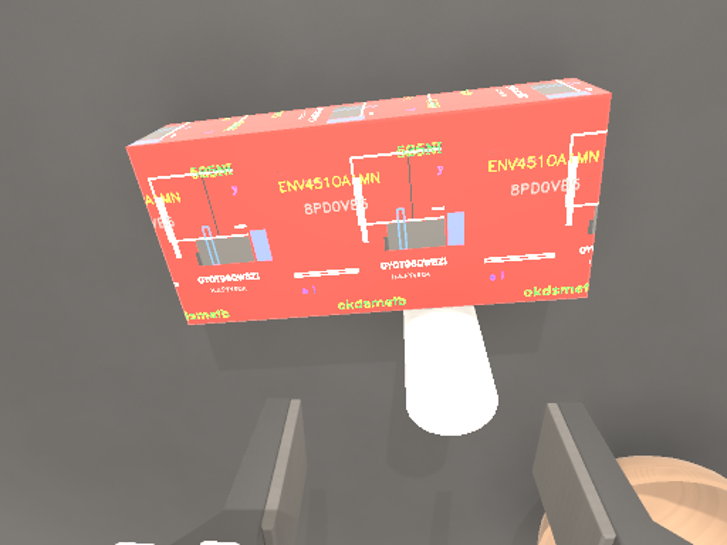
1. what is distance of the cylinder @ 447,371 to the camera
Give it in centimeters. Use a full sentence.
Along the camera's viewing axis, the cylinder @ 447,371 is 16.1 centimetres out.
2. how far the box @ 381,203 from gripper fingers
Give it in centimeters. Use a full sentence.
Measured at the fingertips, my distance to the box @ 381,203 is 7.9 centimetres.
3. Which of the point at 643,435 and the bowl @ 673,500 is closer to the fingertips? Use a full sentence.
Relative to the fingertips, the closer of the bowl @ 673,500 and the point at 643,435 is the point at 643,435.
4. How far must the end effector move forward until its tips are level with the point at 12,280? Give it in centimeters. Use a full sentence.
Along the gripper's pointing direction, the point at 12,280 lies ahead of the fingertips by 11.0 centimetres.
